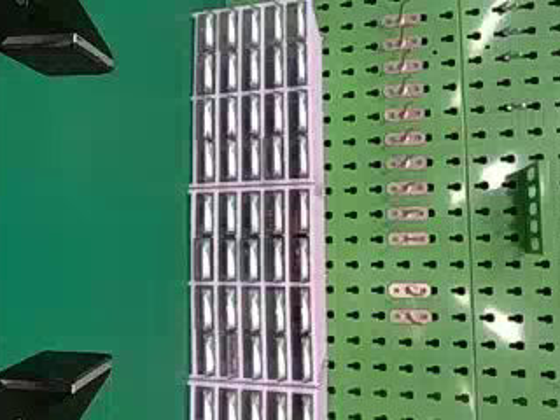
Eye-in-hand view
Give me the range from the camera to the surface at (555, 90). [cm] 68.8 centimetres
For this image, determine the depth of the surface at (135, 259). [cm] 52.7 centimetres
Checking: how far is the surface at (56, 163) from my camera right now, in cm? 40.1 centimetres
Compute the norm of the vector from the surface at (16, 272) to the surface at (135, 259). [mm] 182 millimetres
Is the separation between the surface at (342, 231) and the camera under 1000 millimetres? Yes
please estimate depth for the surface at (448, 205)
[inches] 28.3 inches
